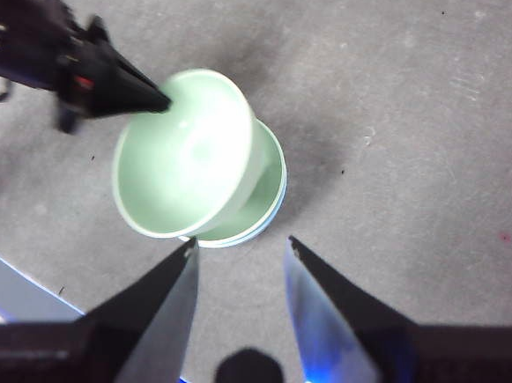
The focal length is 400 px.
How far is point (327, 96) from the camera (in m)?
0.465
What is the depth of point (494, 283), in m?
0.359
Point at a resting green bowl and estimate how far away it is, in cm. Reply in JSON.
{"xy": [188, 166], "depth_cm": 35.8}
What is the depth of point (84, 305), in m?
0.427
